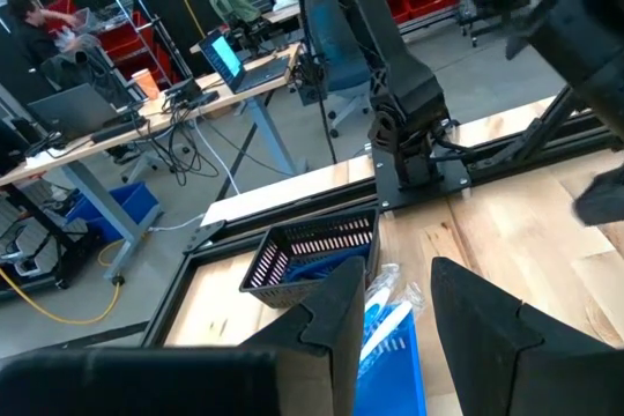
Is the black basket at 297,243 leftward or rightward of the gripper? left
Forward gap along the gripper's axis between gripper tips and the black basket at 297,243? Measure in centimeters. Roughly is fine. 36 centimeters
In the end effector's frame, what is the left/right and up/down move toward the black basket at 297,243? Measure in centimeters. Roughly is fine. 10 centimeters to the left and 16 centimeters down
